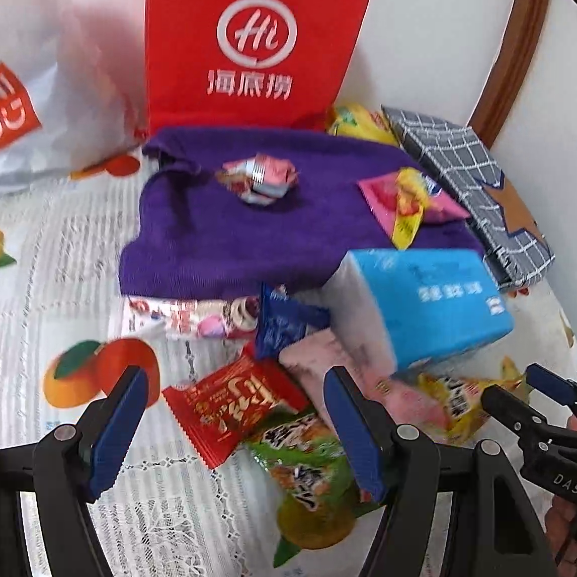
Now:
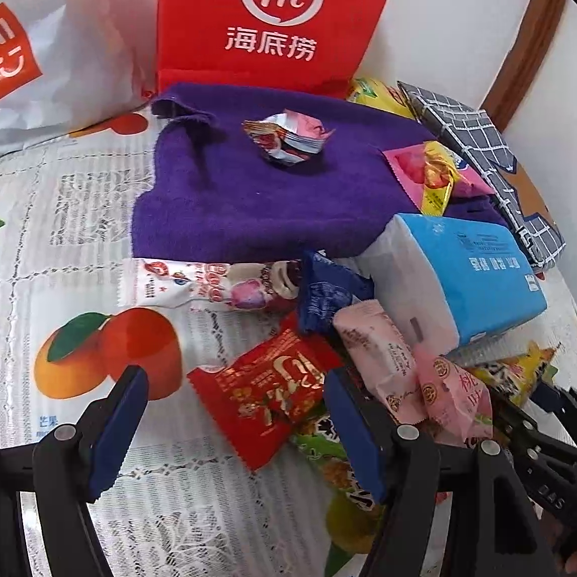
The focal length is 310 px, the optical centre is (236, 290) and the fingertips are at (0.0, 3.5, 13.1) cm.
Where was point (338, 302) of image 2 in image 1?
[290, 333]
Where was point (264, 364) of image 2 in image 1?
[222, 384]
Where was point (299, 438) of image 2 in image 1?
[250, 445]
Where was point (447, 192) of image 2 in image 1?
[417, 219]
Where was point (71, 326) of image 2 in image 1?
[72, 351]
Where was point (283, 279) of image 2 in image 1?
[242, 314]
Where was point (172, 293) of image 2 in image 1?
[149, 327]
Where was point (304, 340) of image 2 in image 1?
[258, 365]
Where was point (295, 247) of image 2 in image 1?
[257, 284]
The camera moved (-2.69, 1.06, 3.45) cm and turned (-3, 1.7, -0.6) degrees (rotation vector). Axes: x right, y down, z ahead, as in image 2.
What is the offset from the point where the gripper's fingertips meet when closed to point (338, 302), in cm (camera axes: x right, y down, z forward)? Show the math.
Same point in image 1: (290, 333)
Lens distortion: small
Corrected for the turn = (290, 333) rotated by (3, -1.7, 0.6) degrees = (280, 317)
Parallax in x = 280 − 338 = -58 px
Pixels from centre = 280 − 236 = 44 px
Depth = (focal length × move right − pixels from centre × move ahead) / parallax = (310 × (-2.69) − 44 × 3.45) / (-58) = (-833.9 − 151.8) / (-58) = -985.7 / (-58) = 17.0 cm
Right of the camera ≈ 5.8 cm
Down from the camera ≈ 0.6 cm
Offset = (right, down, depth) − fingertips = (5.8, 0.6, 17.0) − (0.0, 3.5, 13.1) = (5.8, -2.9, 3.9) cm
If I closed now, would that point be between the fingertips? no
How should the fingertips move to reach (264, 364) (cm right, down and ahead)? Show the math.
Same point in image 1: (222, 384)
Lens distortion: small
Corrected for the turn = (222, 384) rotated by (3, -1.7, 0.6) degrees = (212, 366)
Parallax in x = 212 − 264 = -52 px
Pixels from centre = 212 − 236 = -24 px
Depth = (focal length × move right − pixels from centre × move ahead) / parallax = (310 × (-2.69) − (-24) × 3.45) / (-52) = (-833.9 − (-82.8)) / (-52) = -751.1 / (-52) = 14.4 cm
Right of the camera = (x − centre x) × depth / focal length = (264 − 236) × 14.4 / 310 = 1.3 cm
Down from the camera = (y − centre y) × depth / focal length = (364 − 290) × 14.4 / 310 = 3.4 cm
Offset = (right, down, depth) − fingertips = (1.3, 3.4, 14.4) − (0.0, 3.5, 13.1) = (1.3, -0.1, 1.3) cm
If I closed now, would that point be between the fingertips? maybe
